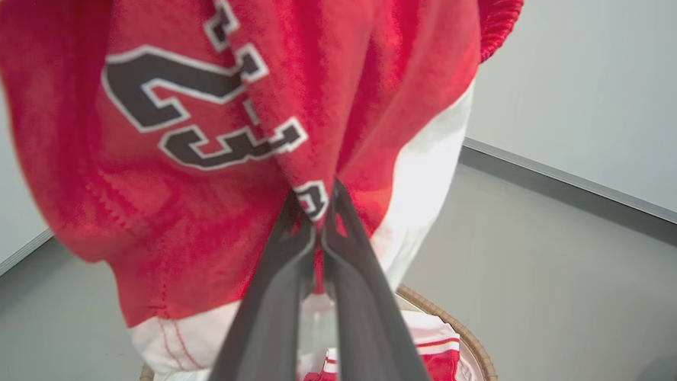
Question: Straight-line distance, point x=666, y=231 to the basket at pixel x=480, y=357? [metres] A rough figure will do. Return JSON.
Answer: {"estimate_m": 0.50}

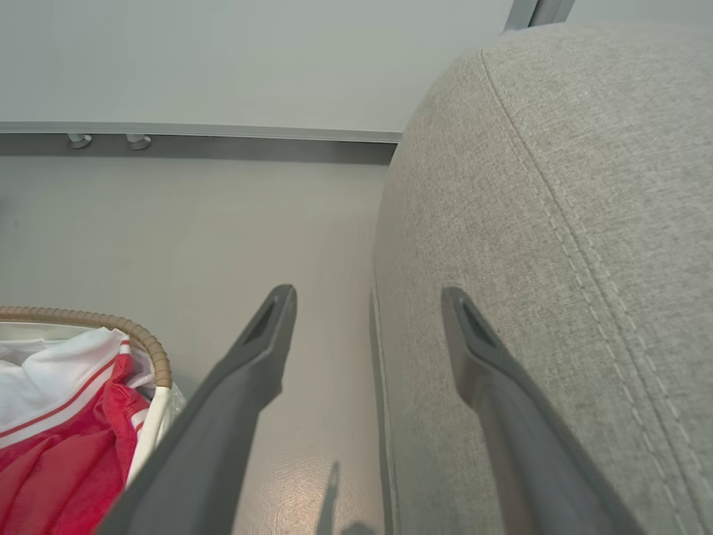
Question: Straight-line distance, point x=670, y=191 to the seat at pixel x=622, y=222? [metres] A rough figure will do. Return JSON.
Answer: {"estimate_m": 0.02}

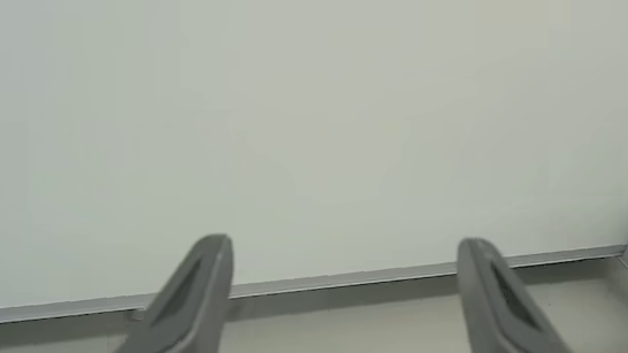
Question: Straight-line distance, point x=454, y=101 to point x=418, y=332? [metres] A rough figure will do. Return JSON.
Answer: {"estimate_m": 0.30}

